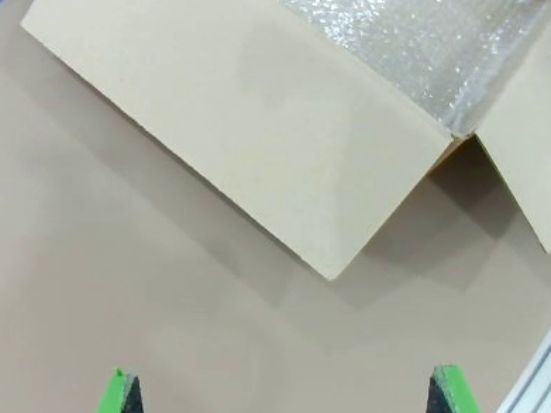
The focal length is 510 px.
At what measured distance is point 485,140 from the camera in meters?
0.311

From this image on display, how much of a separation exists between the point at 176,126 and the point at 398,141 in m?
0.155

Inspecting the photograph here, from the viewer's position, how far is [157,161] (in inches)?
15.93

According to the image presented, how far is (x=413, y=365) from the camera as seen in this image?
0.378 meters

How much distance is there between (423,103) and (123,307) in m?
0.297

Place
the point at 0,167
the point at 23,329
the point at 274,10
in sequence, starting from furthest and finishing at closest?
1. the point at 0,167
2. the point at 23,329
3. the point at 274,10

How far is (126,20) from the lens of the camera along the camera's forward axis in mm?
361

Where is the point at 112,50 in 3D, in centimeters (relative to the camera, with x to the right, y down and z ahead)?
(-12.4, -12.1, 36.6)

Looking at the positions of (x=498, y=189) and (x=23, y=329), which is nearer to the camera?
(x=23, y=329)

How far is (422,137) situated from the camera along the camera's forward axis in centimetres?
31.9

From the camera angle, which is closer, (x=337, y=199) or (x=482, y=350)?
(x=337, y=199)

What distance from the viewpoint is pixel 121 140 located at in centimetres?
40.7

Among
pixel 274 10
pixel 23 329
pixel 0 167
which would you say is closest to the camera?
pixel 274 10

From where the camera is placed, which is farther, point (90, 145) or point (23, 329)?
point (90, 145)

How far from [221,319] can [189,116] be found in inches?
5.98

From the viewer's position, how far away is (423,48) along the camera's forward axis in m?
0.437

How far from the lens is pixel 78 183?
0.395 meters

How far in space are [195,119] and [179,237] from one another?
0.094m

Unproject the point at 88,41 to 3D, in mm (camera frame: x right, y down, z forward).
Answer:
(-146, -132, 371)

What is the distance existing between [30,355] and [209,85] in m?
0.248

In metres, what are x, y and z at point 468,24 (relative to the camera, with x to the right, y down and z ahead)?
(0.186, -0.177, 0.450)

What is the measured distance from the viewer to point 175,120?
36.0 centimetres

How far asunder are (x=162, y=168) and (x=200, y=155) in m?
0.058
